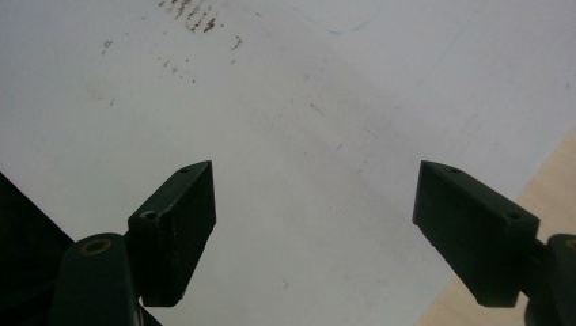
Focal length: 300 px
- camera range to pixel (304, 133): 0.262 m
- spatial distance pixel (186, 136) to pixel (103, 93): 0.095 m
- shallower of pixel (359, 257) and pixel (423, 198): pixel (423, 198)
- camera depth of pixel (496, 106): 0.252 m
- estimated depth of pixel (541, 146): 0.246 m
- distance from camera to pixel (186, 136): 0.271 m
